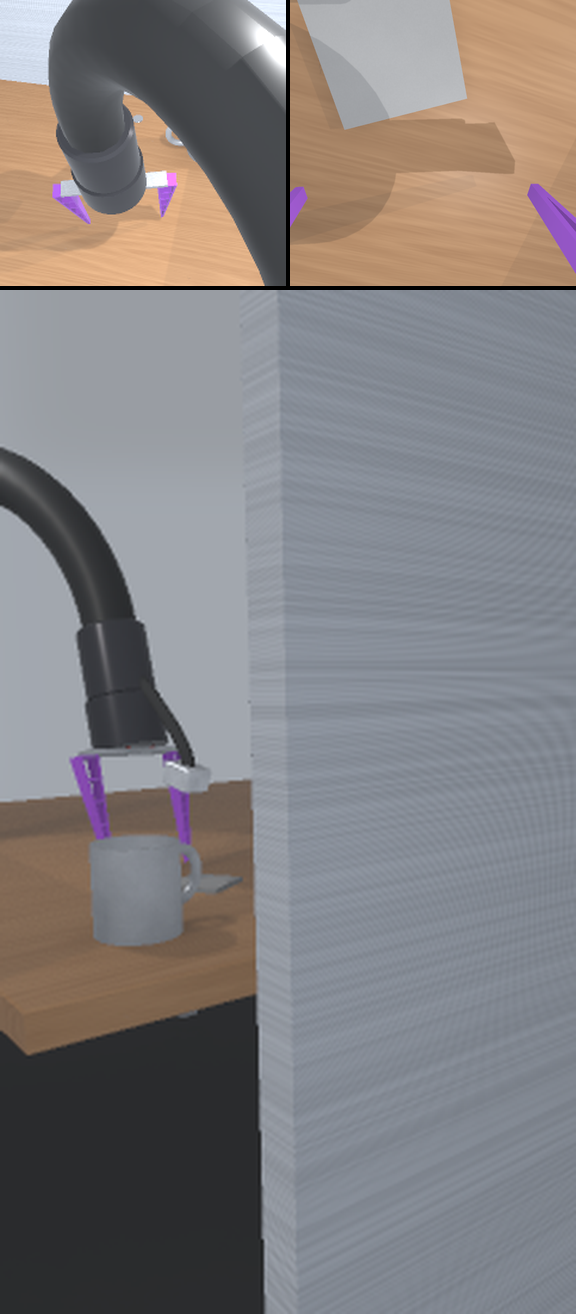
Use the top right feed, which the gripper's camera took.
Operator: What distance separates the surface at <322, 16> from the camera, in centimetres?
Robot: about 7.9 centimetres
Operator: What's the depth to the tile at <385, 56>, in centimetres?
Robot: about 8.6 centimetres
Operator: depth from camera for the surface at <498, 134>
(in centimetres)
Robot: about 10.6 centimetres
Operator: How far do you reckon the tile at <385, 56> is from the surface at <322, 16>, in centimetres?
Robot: about 2.8 centimetres
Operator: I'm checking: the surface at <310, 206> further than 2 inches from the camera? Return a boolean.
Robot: true
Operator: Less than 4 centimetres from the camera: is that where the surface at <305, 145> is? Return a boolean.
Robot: false
